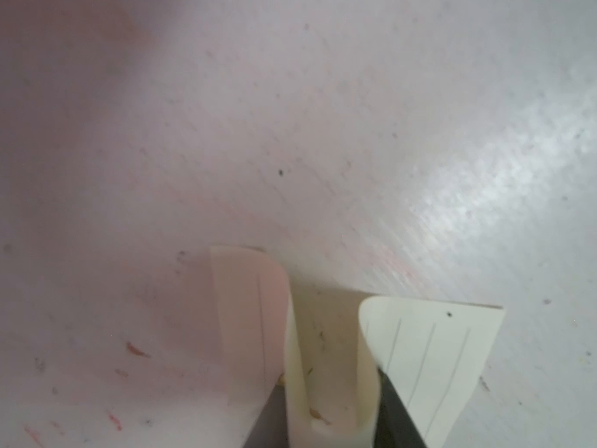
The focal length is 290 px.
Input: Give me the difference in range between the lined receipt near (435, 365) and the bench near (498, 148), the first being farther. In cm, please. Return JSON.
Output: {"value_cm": 2.8}
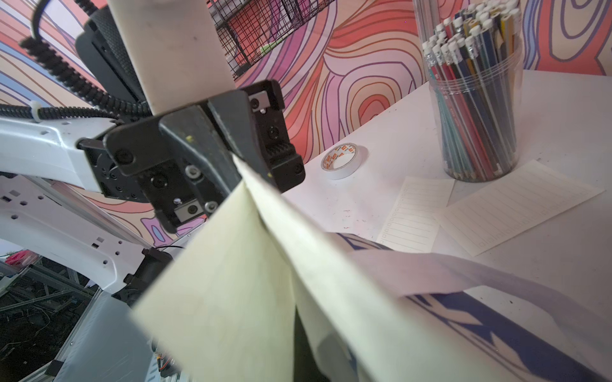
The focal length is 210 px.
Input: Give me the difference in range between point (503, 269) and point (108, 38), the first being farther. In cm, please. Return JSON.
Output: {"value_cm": 8.0}
